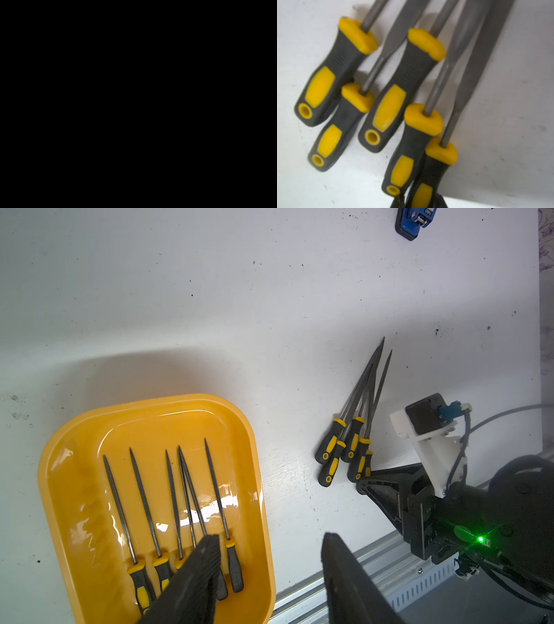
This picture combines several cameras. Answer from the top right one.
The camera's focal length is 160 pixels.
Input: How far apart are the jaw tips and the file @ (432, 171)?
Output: 2.9 cm.
